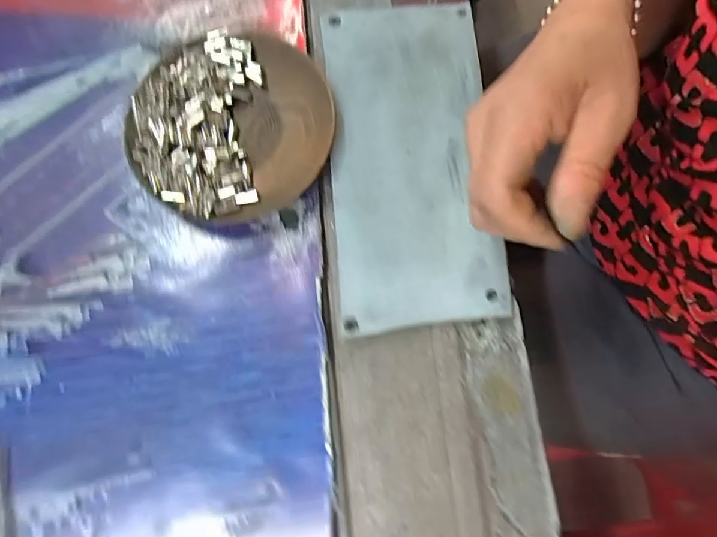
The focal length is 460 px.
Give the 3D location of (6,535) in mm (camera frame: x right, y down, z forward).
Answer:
(-172, 131, 237)

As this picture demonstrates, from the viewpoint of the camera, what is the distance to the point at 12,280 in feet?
0.870

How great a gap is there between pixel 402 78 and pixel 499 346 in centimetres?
16.8

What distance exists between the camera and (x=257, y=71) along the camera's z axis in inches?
10.87

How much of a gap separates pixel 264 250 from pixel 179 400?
0.299 ft

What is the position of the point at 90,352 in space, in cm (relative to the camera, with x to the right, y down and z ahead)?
(-14.4, 4.5, 25.6)

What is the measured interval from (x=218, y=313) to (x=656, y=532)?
0.449m

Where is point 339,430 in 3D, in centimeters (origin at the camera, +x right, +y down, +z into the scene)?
(-0.9, 8.4, 24.5)

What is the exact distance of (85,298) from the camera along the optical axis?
26.2cm

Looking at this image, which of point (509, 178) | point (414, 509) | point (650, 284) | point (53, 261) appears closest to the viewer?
point (509, 178)

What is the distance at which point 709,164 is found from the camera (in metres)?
0.232

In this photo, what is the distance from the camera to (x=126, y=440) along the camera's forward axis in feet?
0.810

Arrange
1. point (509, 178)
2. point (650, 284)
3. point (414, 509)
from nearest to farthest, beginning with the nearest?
point (509, 178) < point (414, 509) < point (650, 284)

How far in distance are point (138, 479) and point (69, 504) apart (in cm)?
3.5

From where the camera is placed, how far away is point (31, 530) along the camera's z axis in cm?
23.8

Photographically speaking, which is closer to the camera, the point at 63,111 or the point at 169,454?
the point at 169,454

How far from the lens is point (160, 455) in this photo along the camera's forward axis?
0.245m

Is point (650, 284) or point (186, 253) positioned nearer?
point (186, 253)

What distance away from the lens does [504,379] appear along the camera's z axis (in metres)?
0.249

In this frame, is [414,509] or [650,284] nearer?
[414,509]

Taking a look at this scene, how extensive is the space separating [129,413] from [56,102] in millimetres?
191

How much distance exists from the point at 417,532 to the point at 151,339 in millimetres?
171

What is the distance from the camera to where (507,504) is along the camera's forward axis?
0.239 metres
